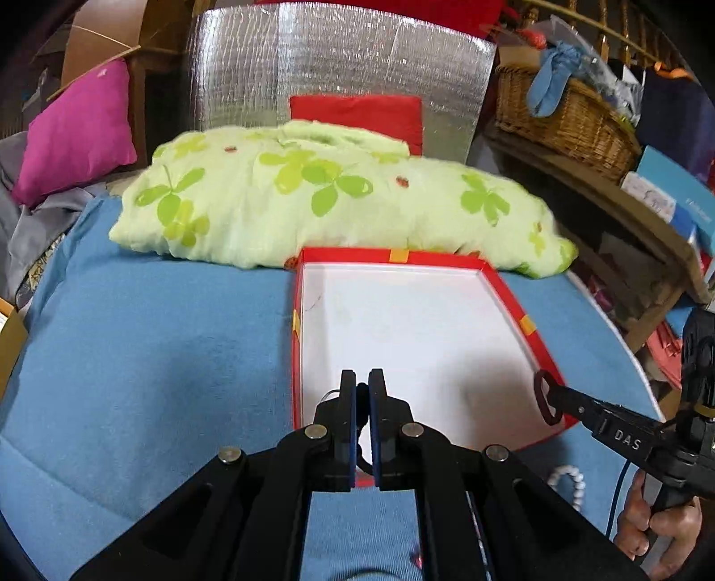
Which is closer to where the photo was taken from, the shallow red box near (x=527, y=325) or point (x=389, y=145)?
the shallow red box near (x=527, y=325)
